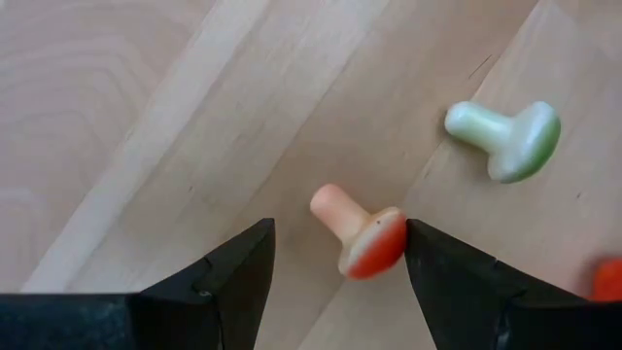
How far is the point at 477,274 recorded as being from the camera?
0.218 feet

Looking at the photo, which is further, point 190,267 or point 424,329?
point 424,329

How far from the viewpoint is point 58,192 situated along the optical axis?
90 millimetres

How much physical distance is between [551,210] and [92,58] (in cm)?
16.3

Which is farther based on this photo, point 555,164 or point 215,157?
point 555,164

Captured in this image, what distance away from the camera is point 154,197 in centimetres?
9.4

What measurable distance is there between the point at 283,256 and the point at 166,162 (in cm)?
4.6

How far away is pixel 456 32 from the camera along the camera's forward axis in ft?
0.345

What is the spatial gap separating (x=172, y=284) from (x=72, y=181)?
0.182 ft

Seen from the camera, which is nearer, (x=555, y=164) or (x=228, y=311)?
(x=228, y=311)

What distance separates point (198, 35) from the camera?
3.60 inches

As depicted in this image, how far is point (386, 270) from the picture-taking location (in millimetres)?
101

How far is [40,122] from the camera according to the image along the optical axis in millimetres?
88

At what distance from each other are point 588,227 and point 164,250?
0.516 ft

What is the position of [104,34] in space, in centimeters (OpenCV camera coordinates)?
(-5.9, -4.0, 8.7)

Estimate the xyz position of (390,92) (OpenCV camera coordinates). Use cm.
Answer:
(2.5, -2.8, 10.3)

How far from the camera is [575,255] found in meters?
0.124

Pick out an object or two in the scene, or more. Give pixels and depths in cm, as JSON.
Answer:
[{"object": "small red-capped toy mushroom", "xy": [362, 236], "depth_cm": 9.5}, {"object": "green-capped mushroom", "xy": [505, 138], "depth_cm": 10.2}]
